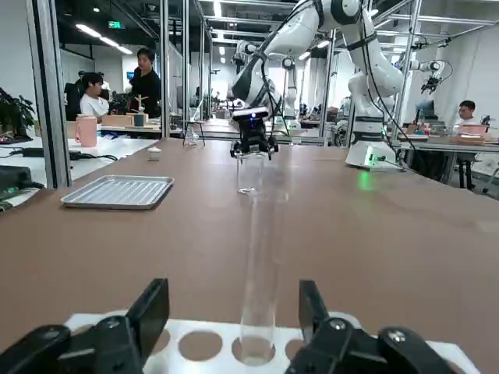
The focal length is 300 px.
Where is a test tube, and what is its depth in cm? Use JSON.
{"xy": [267, 204], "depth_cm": 13.9}
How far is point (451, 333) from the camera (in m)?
0.317
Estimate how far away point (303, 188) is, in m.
0.876
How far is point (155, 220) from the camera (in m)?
0.579
